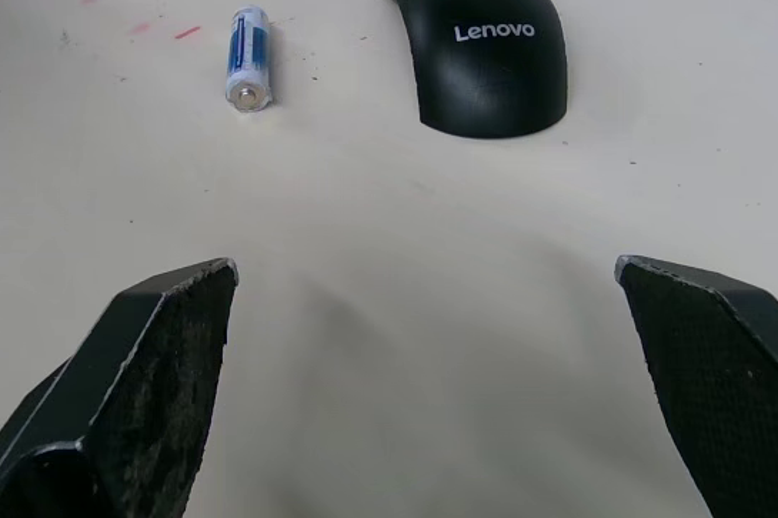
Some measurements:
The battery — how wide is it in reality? About 1.3 cm
